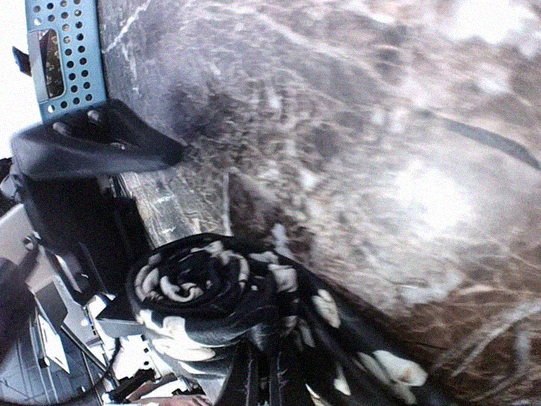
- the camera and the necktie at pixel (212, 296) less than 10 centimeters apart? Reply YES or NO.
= YES
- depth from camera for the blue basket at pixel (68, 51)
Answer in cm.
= 24.2
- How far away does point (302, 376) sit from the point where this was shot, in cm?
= 6.9
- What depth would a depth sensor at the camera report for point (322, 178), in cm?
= 6.5
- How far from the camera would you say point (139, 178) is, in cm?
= 27.0
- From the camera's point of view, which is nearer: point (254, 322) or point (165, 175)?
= point (254, 322)
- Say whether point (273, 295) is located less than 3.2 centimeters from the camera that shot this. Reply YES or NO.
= NO
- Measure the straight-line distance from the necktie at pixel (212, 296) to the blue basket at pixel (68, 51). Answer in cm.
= 32.5
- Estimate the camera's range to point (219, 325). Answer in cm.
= 7.2
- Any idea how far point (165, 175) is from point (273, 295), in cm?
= 12.9
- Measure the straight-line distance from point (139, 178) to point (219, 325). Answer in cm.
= 23.4
